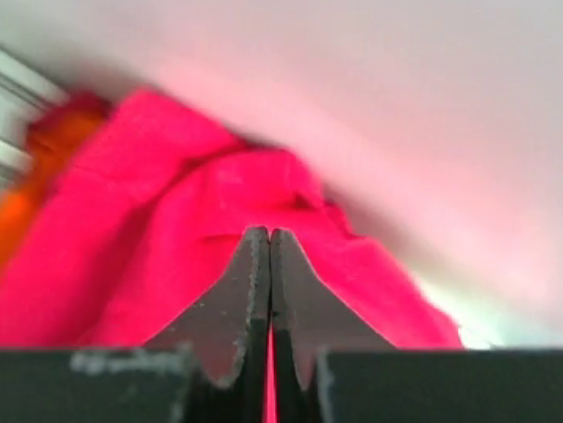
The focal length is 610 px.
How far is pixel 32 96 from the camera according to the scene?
0.889 feet

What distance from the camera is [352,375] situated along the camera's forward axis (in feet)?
0.113

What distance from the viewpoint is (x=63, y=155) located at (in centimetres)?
27.5

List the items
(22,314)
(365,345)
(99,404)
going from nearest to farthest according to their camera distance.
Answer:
1. (99,404)
2. (365,345)
3. (22,314)

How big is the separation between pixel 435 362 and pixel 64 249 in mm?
249

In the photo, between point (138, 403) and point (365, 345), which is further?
point (365, 345)

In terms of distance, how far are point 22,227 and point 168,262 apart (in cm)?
6.7

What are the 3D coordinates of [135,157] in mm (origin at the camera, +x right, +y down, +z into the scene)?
(-65, -24, 271)

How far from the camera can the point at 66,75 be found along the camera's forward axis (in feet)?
0.899

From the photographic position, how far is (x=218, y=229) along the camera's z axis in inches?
10.80

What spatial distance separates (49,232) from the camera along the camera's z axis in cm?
26.0

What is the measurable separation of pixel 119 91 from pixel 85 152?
0.131 ft

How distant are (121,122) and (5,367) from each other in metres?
0.245

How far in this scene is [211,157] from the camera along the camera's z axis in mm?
287

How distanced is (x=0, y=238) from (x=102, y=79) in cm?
8.3

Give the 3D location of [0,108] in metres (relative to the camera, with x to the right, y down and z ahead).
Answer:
(-0.124, -0.045, 0.266)

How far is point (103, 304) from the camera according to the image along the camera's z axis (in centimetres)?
26.7

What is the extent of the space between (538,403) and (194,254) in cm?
24.4

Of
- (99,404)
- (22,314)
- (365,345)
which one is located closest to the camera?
(99,404)

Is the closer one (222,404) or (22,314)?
(222,404)

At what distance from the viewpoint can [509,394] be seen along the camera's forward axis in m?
0.034

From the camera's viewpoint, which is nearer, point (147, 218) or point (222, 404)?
point (222, 404)

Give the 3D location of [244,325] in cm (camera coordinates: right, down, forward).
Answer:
(-0.5, 1.6, 9.0)
